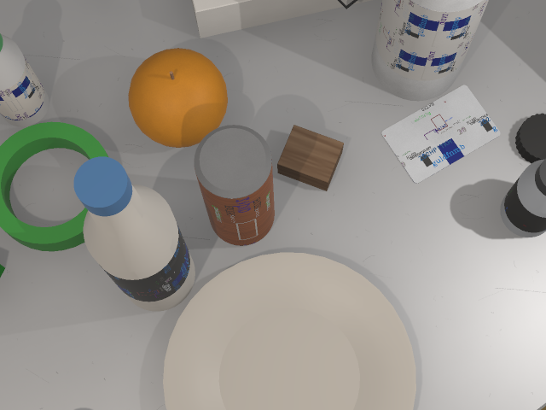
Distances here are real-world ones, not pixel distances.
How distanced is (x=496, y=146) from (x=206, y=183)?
0.275m

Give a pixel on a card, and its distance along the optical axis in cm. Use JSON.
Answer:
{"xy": [440, 133], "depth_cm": 74.9}

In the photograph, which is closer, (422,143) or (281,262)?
(281,262)

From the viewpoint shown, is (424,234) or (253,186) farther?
(424,234)

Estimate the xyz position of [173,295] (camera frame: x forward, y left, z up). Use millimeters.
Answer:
(676, 75, -68)

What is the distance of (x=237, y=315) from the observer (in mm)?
700

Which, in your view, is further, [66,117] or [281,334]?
[66,117]

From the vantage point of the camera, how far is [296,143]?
0.725 m

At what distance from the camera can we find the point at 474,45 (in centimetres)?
77.4

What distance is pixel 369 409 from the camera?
0.675m

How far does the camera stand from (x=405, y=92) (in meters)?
0.747

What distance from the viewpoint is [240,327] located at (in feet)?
2.297

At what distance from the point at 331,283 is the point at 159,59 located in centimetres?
22.1

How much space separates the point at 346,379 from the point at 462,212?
0.167m

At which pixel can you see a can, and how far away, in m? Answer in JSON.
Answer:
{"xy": [236, 184], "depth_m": 0.598}

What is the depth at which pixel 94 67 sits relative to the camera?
773mm

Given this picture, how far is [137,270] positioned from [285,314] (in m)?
0.165

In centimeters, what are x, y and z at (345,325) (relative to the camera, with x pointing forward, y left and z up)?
(69.7, -5.6, -9.3)

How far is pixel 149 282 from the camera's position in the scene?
613 mm
